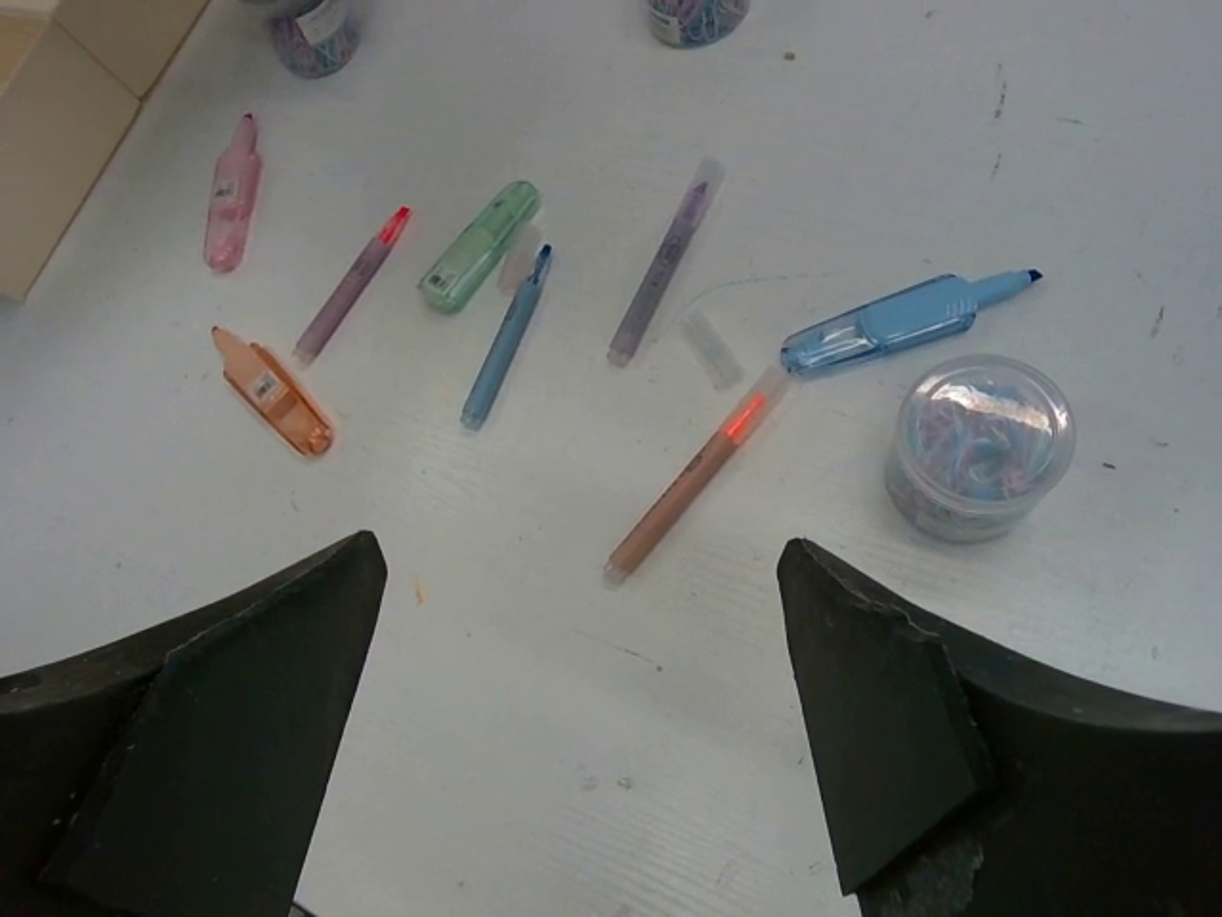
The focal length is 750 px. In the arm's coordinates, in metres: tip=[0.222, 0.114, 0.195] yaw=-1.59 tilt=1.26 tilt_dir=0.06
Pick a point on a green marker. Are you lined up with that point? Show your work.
Green marker: pixel (451, 281)
Where the gripper would land, going straight down: (707, 657)
Offset right in the picture ≈ -0.125 m
Offset up in the picture ≈ 0.194 m
Picture right, in the arm's axes = (cos(yaw), sin(yaw)) = (cos(-1.59), sin(-1.59)) = (-0.019, -1.000)
Picture up, in the arm's axes = (-sin(yaw), cos(yaw)) = (1.000, -0.019)
Move = offset right × picture right + offset up × picture up = -0.125 × (-0.019, -1.000) + 0.194 × (1.000, -0.019) = (0.196, 0.121) m
Target = tip + move = (0.222, 0.114) + (0.196, 0.121) = (0.418, 0.235) m
Distance to move = √(0.196² + 0.121²) = 0.230 m
Lined up (within 0.02 m)? 0.230 ≥ 0.02, so no
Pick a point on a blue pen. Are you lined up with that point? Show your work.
Blue pen: pixel (940, 306)
Where the gripper would land, going straight down: (707, 657)
Offset right in the picture ≈ 0.110 m
Offset up in the picture ≈ 0.145 m
Picture right, in the arm's axes = (cos(yaw), sin(yaw)) = (cos(-1.59), sin(-1.59)) = (-0.019, -1.000)
Picture up, in the arm's axes = (-sin(yaw), cos(yaw)) = (1.000, -0.019)
Move = offset right × picture right + offset up × picture up = 0.110 × (-0.019, -1.000) + 0.145 × (1.000, -0.019) = (0.143, -0.113) m
Target = tip + move = (0.222, 0.114) + (0.143, -0.113) = (0.365, 0.001) m
Distance to move = √(0.143² + (-0.113)²) = 0.182 m
Lined up (within 0.02 m)? 0.182 ≥ 0.02, so no
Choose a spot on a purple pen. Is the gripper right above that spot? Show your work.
Purple pen: pixel (340, 300)
Where the gripper would land, going straight down: (707, 657)
Offset right in the picture ≈ -0.196 m
Offset up in the picture ≈ 0.197 m
Picture right, in the arm's axes = (cos(yaw), sin(yaw)) = (cos(-1.59), sin(-1.59)) = (-0.019, -1.000)
Picture up, in the arm's axes = (-sin(yaw), cos(yaw)) = (1.000, -0.019)
Move = offset right × picture right + offset up × picture up = -0.196 × (-0.019, -1.000) + 0.197 × (1.000, -0.019) = (0.201, 0.192) m
Target = tip + move = (0.222, 0.114) + (0.201, 0.192) = (0.423, 0.306) m
Distance to move = √(0.201² + 0.192²) = 0.278 m
Lined up (within 0.02 m)? 0.278 ≥ 0.02, so no
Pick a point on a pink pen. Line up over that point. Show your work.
Pink pen: pixel (239, 167)
Where the gripper would land, going straight down: (707, 657)
Offset right in the picture ≈ -0.280 m
Offset up in the picture ≈ 0.304 m
Picture right, in the arm's axes = (cos(yaw), sin(yaw)) = (cos(-1.59), sin(-1.59)) = (-0.019, -1.000)
Picture up, in the arm's axes = (-sin(yaw), cos(yaw)) = (1.000, -0.019)
Move = offset right × picture right + offset up × picture up = -0.280 × (-0.019, -1.000) + 0.304 × (1.000, -0.019) = (0.309, 0.274) m
Target = tip + move = (0.222, 0.114) + (0.309, 0.274) = (0.531, 0.388) m
Distance to move = √(0.309² + 0.274²) = 0.413 m
Lined up before the move (within 0.02 m)? 0.413 ≥ 0.02, so no
